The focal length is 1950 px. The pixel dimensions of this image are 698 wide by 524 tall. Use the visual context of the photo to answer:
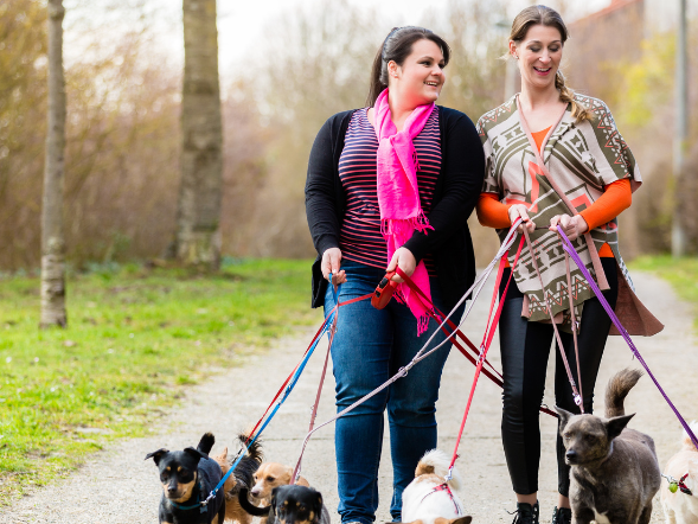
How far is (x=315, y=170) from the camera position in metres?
8.74

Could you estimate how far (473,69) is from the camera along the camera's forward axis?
5891cm

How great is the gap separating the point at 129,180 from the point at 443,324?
3272cm

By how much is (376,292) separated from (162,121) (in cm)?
3264

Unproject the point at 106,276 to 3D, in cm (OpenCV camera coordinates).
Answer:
(-406, 25, 3266)

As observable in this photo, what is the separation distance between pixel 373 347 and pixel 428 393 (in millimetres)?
344

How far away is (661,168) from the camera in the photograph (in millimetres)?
52010

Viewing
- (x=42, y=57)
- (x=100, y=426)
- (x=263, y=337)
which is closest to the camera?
(x=100, y=426)

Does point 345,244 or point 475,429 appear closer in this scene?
point 345,244

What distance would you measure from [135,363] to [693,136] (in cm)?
3588

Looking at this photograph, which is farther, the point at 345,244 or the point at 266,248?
the point at 266,248

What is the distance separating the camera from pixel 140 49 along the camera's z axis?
3687 centimetres

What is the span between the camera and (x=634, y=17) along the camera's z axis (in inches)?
3124

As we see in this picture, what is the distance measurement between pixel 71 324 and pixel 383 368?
13.3 meters

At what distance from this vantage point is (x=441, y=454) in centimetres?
816

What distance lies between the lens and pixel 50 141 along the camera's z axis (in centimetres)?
2112

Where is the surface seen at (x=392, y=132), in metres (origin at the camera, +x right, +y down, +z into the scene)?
(0.19, -0.56, 8.48)

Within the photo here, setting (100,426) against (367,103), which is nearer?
(367,103)

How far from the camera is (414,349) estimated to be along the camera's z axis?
28.4 ft

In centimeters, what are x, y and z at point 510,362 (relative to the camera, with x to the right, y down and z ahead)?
(71, 44, 862)

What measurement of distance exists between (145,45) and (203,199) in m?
4.12

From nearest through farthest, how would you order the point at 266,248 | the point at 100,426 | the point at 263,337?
the point at 100,426
the point at 263,337
the point at 266,248

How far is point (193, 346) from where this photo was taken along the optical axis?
20111 millimetres
